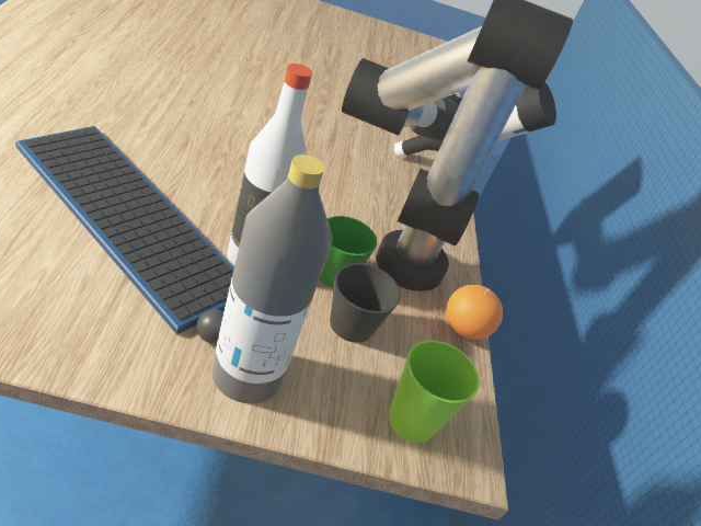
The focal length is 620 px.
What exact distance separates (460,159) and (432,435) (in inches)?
13.99

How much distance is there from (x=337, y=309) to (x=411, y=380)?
162 millimetres

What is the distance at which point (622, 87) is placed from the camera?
1.37 m

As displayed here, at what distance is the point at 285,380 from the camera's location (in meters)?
0.76

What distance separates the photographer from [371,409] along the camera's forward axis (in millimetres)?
766

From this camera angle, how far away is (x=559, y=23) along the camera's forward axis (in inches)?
27.76

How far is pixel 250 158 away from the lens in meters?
0.77

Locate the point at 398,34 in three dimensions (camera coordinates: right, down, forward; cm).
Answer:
(13.3, -64.3, 174.4)

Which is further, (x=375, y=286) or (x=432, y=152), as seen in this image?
(x=432, y=152)

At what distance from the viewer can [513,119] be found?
41.56 inches

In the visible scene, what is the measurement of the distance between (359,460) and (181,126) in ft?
2.27

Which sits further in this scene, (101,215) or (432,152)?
(432,152)

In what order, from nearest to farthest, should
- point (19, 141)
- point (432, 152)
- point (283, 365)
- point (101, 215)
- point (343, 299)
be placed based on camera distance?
point (283, 365)
point (343, 299)
point (101, 215)
point (19, 141)
point (432, 152)

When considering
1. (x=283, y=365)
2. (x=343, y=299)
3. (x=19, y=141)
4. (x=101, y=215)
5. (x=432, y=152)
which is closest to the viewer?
(x=283, y=365)

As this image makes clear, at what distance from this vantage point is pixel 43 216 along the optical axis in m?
0.84

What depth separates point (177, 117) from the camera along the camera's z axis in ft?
3.67

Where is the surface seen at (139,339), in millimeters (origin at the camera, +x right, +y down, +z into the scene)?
(-256, 93, 740)

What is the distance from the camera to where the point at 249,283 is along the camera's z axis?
60.2 centimetres

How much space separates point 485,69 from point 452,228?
0.22 meters

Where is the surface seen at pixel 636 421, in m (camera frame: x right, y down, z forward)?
(0.459, 0.254, 1.009)

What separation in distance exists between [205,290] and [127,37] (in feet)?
2.47

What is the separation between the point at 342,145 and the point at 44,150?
1.771ft
